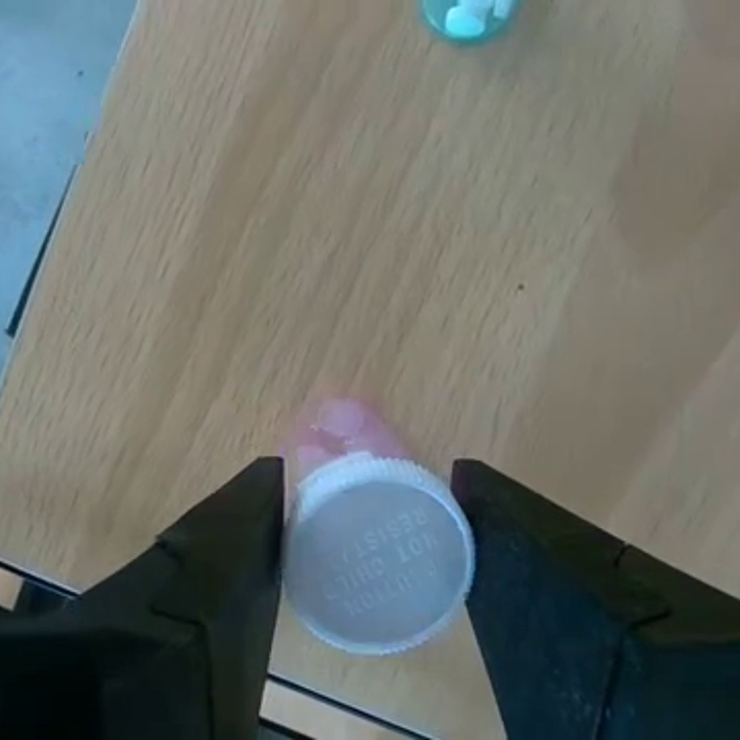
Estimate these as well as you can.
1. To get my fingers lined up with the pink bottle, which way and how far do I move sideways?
0.1 inches left.
